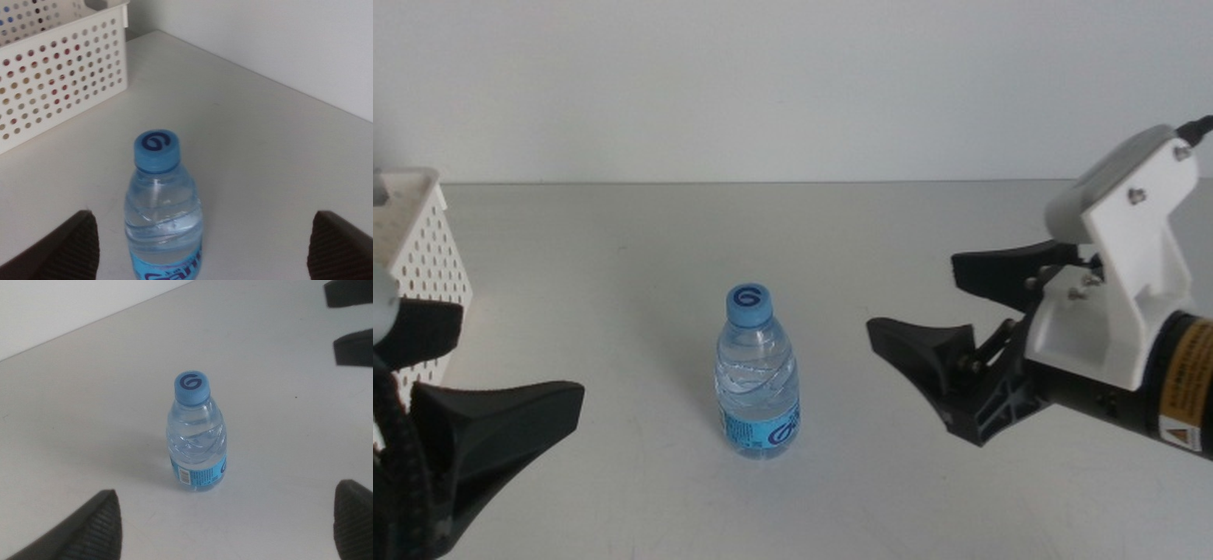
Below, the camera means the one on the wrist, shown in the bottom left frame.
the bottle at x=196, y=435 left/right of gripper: Left
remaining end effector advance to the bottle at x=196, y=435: 209 millimetres
